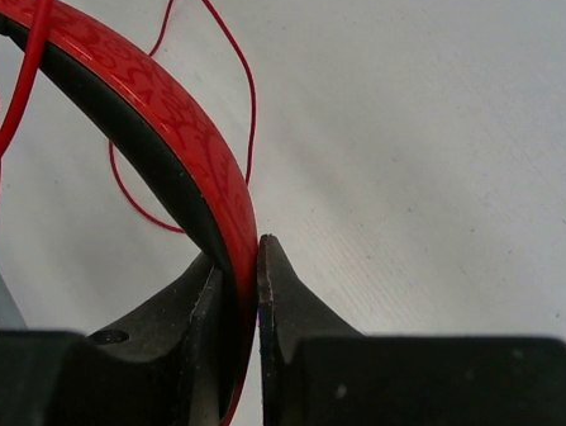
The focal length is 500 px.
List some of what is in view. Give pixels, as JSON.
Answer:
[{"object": "band", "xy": [134, 102]}]

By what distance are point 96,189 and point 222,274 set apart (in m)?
0.303

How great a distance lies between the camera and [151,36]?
408 millimetres

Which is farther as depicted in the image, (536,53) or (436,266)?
(536,53)

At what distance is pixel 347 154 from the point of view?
38.6cm

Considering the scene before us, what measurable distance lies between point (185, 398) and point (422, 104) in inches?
14.37

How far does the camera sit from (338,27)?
408 millimetres

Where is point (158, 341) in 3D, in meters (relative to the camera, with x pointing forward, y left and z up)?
(0.078, 0.019, -0.020)

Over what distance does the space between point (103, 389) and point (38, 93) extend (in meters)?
0.418

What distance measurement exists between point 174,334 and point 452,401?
57 millimetres

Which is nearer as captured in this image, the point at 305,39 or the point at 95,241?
the point at 95,241

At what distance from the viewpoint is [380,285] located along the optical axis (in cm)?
36.6

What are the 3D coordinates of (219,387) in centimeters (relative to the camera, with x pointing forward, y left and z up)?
(11.6, 1.5, -4.0)

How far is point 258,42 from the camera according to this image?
40.5cm

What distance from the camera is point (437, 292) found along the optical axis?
0.365 metres

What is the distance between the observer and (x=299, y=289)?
4.31 inches

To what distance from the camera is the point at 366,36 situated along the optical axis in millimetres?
406
